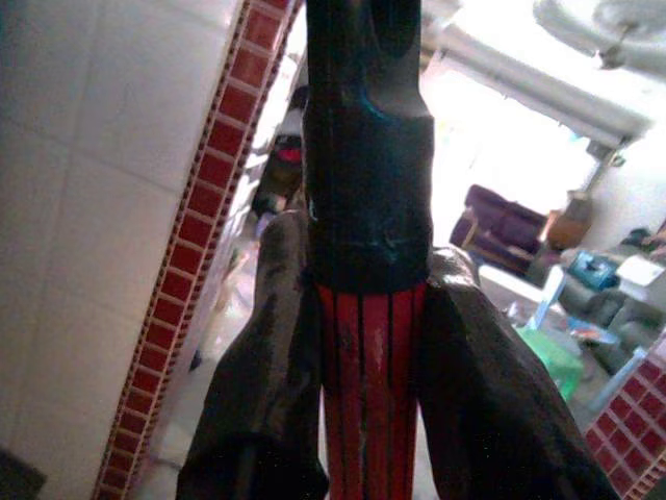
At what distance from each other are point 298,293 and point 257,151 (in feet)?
1.941

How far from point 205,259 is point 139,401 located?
11.68 inches

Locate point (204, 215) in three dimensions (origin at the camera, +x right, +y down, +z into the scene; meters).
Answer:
(-0.190, -0.046, 0.609)

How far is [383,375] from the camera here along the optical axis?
7.9 centimetres

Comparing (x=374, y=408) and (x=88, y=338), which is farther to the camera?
(x=88, y=338)

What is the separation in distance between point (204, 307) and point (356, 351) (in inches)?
28.67

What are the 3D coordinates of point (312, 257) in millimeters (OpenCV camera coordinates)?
(-4, 2, 74)

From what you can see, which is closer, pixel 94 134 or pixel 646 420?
pixel 94 134

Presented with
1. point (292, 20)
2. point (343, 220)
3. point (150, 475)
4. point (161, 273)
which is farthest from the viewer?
point (150, 475)

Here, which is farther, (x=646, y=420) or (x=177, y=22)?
(x=646, y=420)

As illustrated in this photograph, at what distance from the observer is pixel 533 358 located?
6.5 cm

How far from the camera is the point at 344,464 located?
0.091m

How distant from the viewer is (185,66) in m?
0.552

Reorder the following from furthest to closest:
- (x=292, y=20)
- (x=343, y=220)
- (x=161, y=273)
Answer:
(x=161, y=273)
(x=292, y=20)
(x=343, y=220)

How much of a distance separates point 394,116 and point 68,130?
67.9cm

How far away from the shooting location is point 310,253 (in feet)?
0.247

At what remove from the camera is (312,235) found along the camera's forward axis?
7.3 cm

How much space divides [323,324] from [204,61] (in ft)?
1.836

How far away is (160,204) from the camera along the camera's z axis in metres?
0.615

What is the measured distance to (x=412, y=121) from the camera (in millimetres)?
64

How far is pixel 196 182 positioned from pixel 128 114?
12.9cm

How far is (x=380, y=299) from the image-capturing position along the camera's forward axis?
7.2 cm

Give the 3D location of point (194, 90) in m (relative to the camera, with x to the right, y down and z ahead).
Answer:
(-0.189, -0.208, 0.560)
